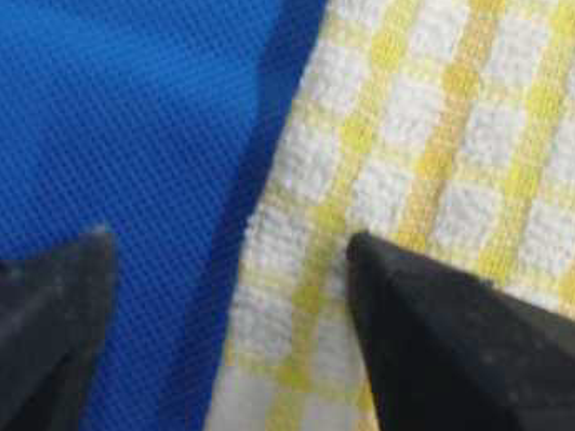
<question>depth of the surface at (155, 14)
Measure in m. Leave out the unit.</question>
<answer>0.156</answer>
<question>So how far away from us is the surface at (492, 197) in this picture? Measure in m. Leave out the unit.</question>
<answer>0.156</answer>
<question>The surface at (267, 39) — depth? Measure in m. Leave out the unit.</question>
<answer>0.159</answer>
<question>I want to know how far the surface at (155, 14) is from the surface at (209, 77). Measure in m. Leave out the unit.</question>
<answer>0.012</answer>
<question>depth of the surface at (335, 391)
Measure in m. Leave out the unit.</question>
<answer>0.152</answer>
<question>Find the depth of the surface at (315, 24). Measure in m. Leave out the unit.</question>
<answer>0.160</answer>
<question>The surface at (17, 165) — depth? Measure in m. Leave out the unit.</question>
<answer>0.154</answer>
